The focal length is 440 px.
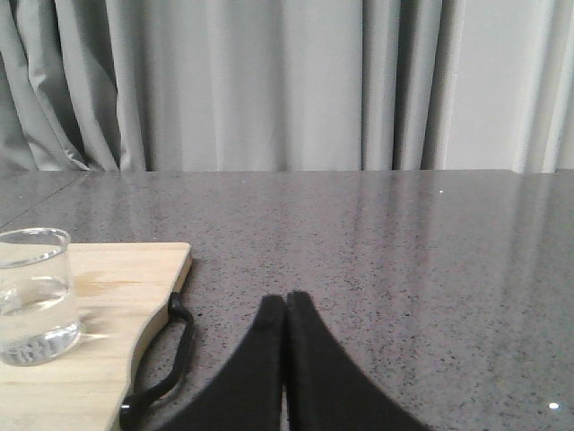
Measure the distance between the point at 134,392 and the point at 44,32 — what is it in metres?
0.56

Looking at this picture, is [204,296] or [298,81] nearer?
[204,296]

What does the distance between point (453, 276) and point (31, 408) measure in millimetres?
308

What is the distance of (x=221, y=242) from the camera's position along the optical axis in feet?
1.43

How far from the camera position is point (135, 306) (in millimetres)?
291

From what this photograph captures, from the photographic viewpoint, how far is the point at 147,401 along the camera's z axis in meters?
0.22

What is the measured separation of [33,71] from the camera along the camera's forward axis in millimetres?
622

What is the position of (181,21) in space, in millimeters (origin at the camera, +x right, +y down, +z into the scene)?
(-162, -275, 658)

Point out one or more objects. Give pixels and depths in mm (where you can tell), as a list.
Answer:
- black handle (184, 349): 264 mm
- beaker (34, 296)

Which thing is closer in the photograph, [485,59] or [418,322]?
[418,322]

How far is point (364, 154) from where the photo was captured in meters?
0.71

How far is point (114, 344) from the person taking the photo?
253 millimetres

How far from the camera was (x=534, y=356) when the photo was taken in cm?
27.3

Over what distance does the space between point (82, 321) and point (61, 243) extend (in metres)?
0.05

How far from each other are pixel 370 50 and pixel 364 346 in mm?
497

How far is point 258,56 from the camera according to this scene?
2.140ft

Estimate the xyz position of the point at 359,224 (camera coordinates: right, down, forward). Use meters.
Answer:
(0.076, 0.020, 0.485)

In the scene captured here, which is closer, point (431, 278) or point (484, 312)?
point (484, 312)
